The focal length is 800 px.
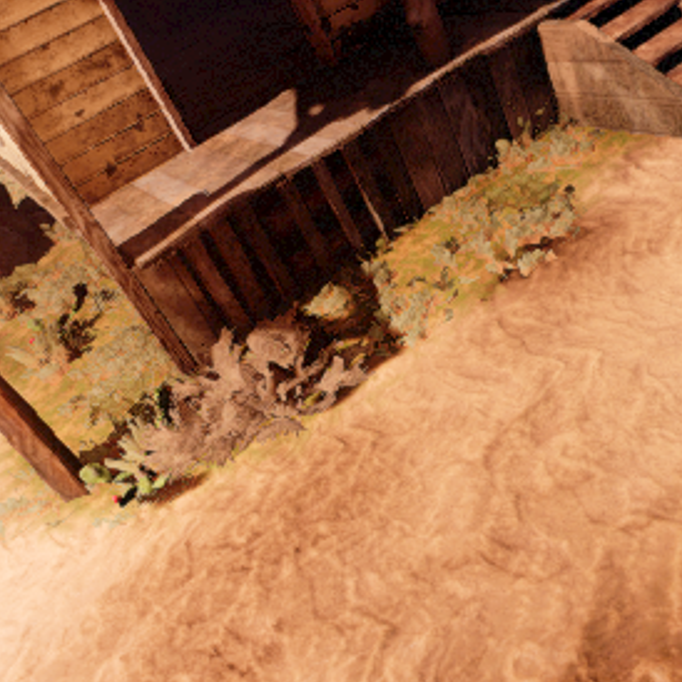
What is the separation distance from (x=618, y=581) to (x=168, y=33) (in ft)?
45.7

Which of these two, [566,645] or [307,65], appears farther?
[307,65]

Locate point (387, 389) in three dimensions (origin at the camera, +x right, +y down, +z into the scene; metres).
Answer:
(0.33, 0.32, 5.10)

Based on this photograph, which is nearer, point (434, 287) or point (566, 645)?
point (566, 645)

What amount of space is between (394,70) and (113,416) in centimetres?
374

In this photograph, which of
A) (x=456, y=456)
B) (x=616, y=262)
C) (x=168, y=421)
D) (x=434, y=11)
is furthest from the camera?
(x=434, y=11)

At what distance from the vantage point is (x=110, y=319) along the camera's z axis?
7.99m

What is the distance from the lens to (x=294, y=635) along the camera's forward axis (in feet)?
12.5

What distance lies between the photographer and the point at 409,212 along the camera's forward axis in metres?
6.79

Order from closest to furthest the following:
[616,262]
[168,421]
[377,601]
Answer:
1. [377,601]
2. [616,262]
3. [168,421]

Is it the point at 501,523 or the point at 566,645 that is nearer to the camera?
the point at 566,645

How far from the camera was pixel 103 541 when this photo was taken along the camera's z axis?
5.13 m

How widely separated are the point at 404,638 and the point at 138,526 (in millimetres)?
2197

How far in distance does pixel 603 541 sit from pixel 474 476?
0.87 m

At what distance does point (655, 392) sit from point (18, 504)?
172 inches

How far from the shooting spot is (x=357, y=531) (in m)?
4.21

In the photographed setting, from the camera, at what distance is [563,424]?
4.13m

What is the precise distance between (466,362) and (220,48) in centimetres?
828

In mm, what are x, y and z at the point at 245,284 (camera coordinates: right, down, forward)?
(-684, -416, 6285)

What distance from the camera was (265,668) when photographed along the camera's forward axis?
3.75 meters

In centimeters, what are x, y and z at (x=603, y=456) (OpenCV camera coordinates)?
(133, 58, 383)

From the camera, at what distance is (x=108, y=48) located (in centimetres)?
721

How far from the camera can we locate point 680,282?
4645mm
